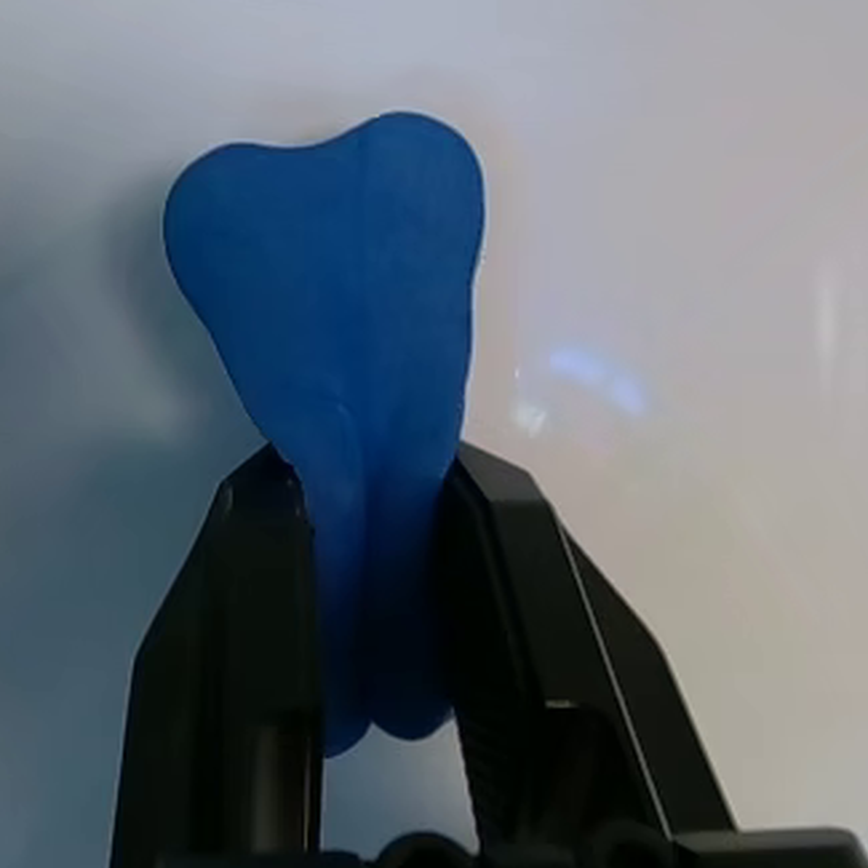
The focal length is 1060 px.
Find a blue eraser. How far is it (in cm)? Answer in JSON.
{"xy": [321, 257], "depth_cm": 11.7}
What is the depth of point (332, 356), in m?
0.117
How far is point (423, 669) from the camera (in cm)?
12.5
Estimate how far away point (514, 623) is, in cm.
9.4
